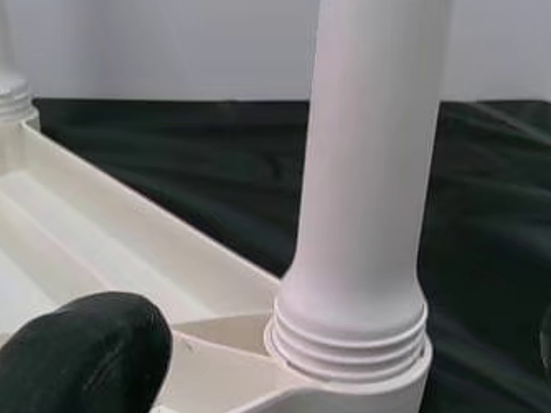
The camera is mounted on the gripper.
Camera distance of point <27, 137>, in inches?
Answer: 17.4 in from the camera.
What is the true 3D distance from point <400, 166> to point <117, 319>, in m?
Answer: It's about 0.117 m.
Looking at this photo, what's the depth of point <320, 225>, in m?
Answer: Depth: 0.195 m.
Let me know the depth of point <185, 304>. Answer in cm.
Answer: I'd estimate 29.7 cm.
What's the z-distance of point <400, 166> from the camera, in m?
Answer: Roughly 0.185 m.
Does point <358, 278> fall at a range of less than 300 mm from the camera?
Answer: yes
